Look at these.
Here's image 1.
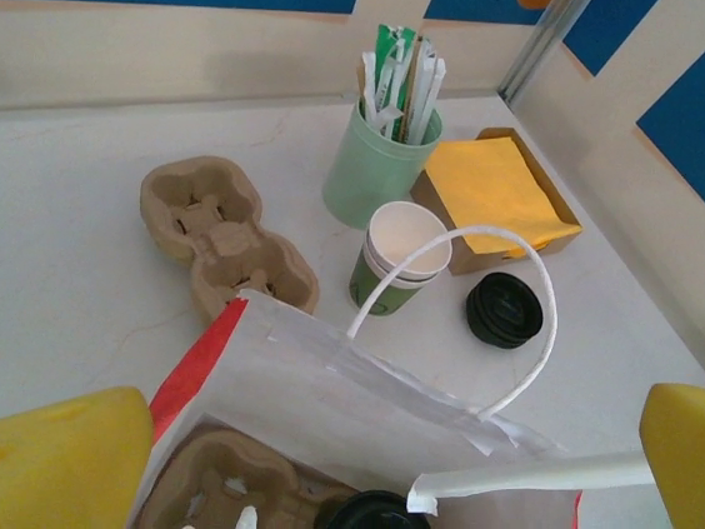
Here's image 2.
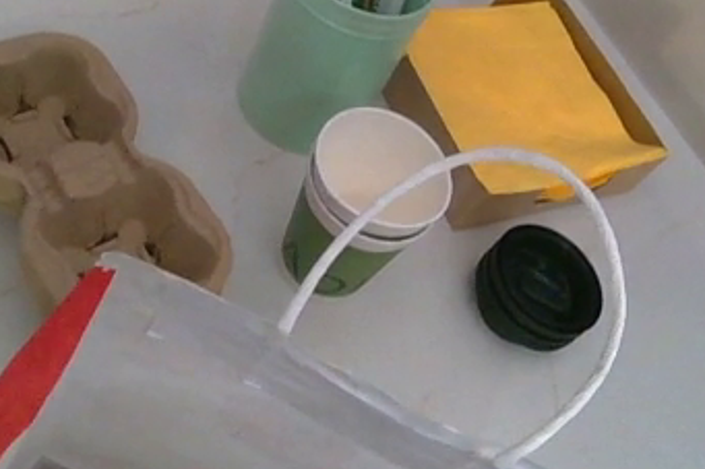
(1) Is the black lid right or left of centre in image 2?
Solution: right
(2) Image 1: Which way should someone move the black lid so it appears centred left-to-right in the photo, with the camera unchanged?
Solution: left
